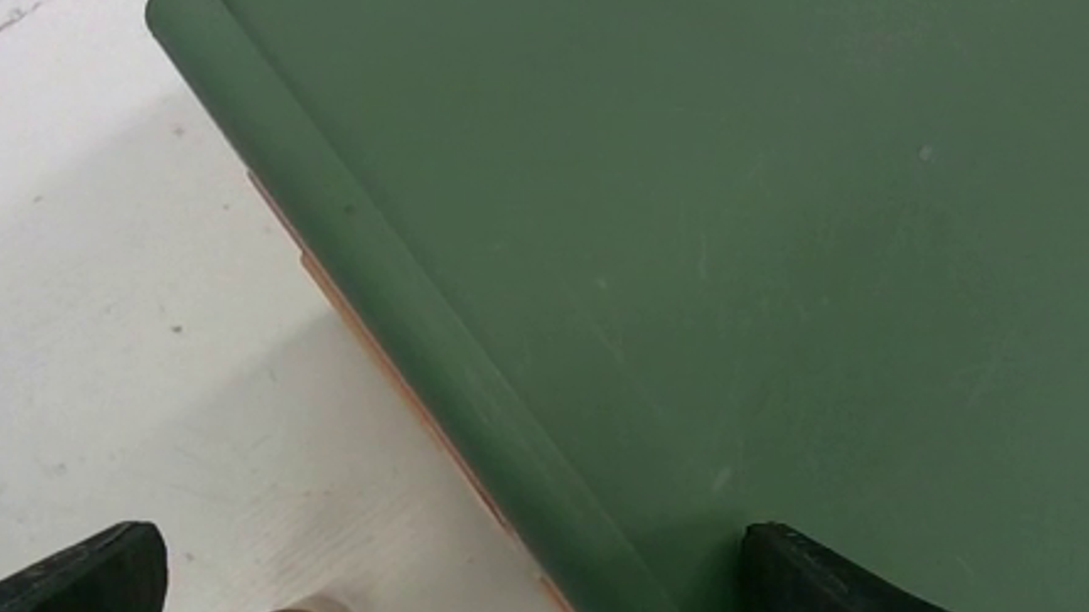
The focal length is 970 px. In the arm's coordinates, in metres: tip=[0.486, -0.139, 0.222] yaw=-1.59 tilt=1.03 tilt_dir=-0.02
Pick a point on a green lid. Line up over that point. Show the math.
Green lid: pixel (800, 205)
Spot straight below the gripper: (471, 566)
Error right in the picture ≈ 0.057 m
Error up in the picture ≈ 0.054 m
Picture right, in the arm's axes = (cos(yaw), sin(yaw)) = (cos(-1.59), sin(-1.59)) = (-0.019, -1.000)
Picture up, in the arm's axes = (-sin(yaw), cos(yaw)) = (1.000, -0.019)
Move = error right * picture right + error up * picture up = 0.057 * (-0.019, -1.000) + 0.054 * (1.000, -0.019) = (0.053, -0.058) m
Target = tip + move = (0.486, -0.139) + (0.053, -0.058) = (0.539, -0.197) m
Distance to move = sqrt(0.053^2 + (-0.058)^2) = 0.079 m
Lined up before moving (within 0.02 m)? 0.079 >= 0.02, so no
